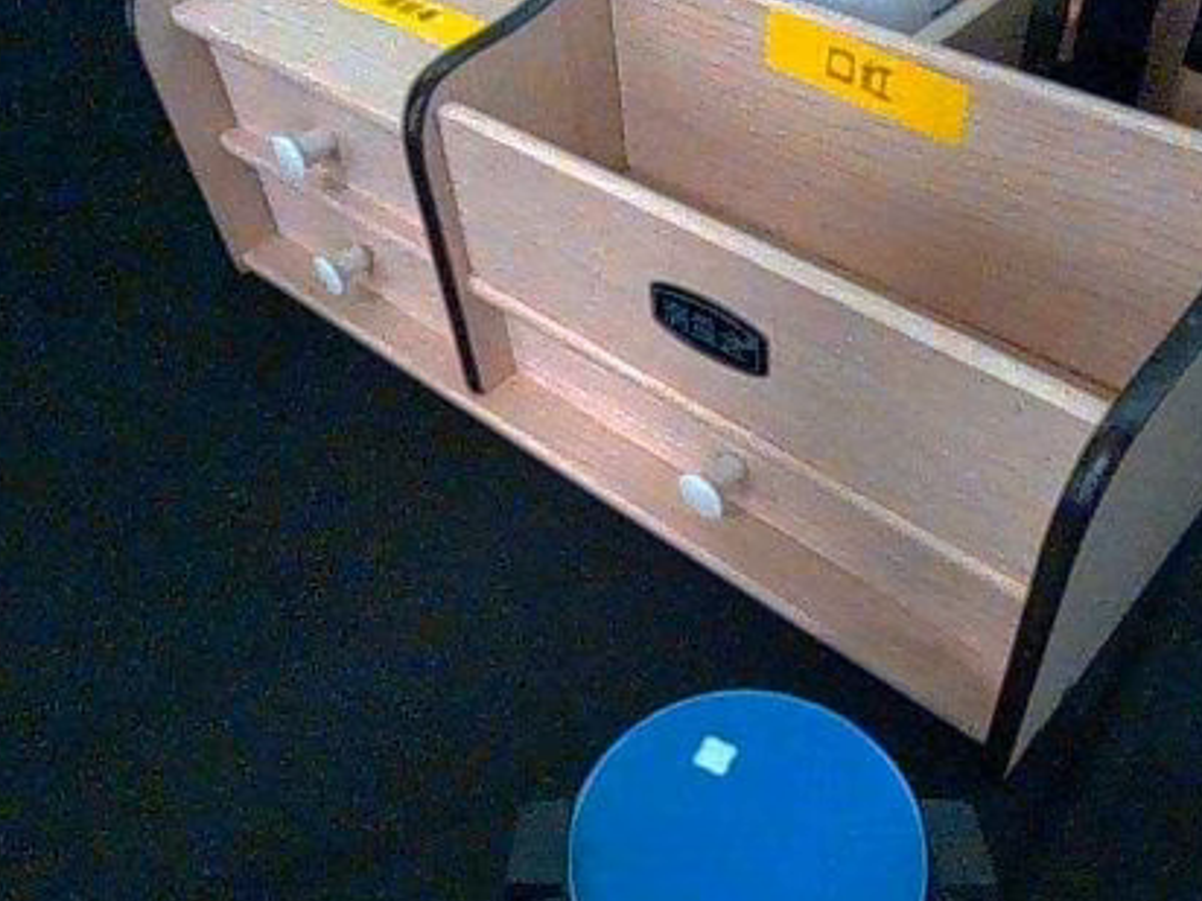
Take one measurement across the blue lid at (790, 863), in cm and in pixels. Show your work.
Actual span ≈ 4.6 cm
Opposite edges: (570, 863), (926, 863)
Span in pixels = 926 − 570 = 356 px
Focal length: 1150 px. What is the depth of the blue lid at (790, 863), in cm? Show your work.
Depth = focal length × actual span / span in pixels = 1150 × 4.6 / 356 = 14.9 cm
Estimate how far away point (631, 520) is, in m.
0.286
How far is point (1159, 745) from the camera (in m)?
0.237
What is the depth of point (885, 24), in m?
0.253
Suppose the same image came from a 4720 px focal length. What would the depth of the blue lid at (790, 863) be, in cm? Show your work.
Depth = focal length × actual span / span in pixels = 4720 × 4.6 / 356 = 61.0 cm
